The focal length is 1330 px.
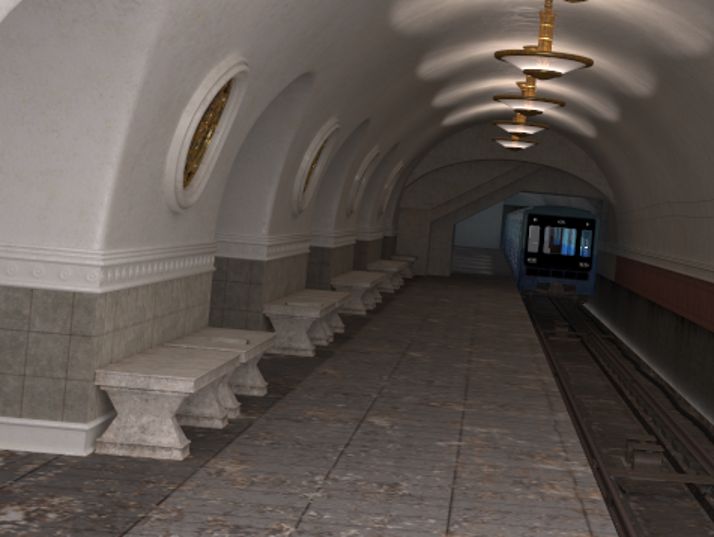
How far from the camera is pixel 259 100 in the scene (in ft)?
37.2

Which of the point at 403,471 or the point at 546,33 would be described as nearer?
the point at 403,471

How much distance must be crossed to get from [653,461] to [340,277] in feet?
23.6

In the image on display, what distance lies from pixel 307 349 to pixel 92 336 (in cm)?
615

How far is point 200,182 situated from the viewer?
400 inches

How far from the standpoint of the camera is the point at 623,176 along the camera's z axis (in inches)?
1113

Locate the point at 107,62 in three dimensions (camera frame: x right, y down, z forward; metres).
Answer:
(-1.44, -1.20, 7.89)

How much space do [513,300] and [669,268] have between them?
4.56m

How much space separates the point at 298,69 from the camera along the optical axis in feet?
39.3

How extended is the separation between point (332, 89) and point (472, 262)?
3292 cm

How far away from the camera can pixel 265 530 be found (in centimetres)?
674

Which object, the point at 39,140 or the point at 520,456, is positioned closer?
the point at 39,140

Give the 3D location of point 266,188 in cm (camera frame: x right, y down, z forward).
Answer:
(-94, -84, 1417)

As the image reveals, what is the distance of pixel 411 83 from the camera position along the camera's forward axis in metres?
18.6

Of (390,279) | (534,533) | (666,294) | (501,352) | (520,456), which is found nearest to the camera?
(534,533)

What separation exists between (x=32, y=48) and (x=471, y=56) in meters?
11.3

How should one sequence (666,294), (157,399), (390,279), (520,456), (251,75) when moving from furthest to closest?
(390,279) → (666,294) → (251,75) → (520,456) → (157,399)

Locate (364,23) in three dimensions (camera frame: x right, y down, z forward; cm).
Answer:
(7, -230, 1248)

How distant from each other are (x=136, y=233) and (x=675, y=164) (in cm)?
1319

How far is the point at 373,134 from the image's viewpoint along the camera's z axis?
20288mm

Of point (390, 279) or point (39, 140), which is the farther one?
point (390, 279)

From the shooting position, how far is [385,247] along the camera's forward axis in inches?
1266

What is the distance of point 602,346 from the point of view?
28.3m
